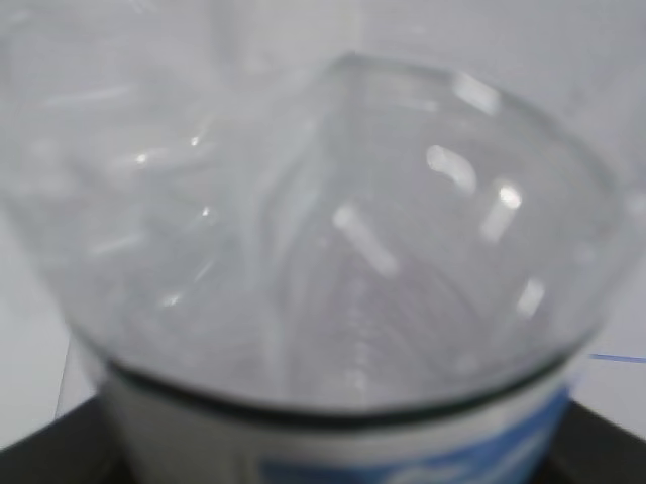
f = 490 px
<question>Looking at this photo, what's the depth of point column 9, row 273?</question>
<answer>42.0 centimeters.</answer>
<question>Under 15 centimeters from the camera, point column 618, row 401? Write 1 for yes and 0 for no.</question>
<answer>0</answer>
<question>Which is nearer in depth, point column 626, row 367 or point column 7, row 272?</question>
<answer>Point column 626, row 367.</answer>
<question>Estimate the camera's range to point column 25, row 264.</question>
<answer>43.9 centimeters.</answer>
